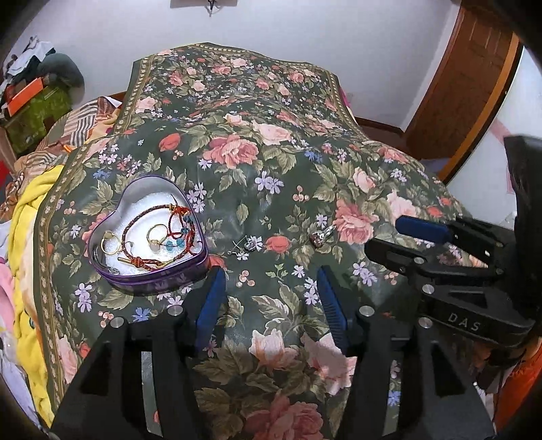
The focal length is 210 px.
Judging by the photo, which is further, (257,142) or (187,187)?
(257,142)

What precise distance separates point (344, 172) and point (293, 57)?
136.0 centimetres

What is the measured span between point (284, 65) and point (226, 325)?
75.1 centimetres

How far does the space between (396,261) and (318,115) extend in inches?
22.09

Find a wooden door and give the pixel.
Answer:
(467, 78)

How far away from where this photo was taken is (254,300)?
0.486ft

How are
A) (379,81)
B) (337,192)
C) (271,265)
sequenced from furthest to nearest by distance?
(379,81) → (337,192) → (271,265)

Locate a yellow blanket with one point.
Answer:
[24,237]

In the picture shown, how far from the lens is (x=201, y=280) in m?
0.150

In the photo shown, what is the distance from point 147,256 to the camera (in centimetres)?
12.8

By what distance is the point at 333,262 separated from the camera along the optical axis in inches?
7.30

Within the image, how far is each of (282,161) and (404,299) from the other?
0.604 ft

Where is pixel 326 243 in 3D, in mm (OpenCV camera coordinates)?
(53, 25, 198)

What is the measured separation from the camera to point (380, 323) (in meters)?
0.066

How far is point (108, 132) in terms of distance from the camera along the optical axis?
329 millimetres

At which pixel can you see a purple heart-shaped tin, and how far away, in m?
[104,224], 0.126 m

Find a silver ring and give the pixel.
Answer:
(322, 235)

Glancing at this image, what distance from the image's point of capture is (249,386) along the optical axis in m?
0.105

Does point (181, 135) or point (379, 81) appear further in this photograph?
point (379, 81)

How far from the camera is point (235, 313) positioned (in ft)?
0.454

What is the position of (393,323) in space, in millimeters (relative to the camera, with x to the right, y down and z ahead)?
(50, 43, 67)

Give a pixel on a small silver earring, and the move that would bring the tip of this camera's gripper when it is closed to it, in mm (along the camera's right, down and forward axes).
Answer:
[246, 245], offset (-22, -11, 46)

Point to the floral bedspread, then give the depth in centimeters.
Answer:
[271,142], 24.0 centimeters
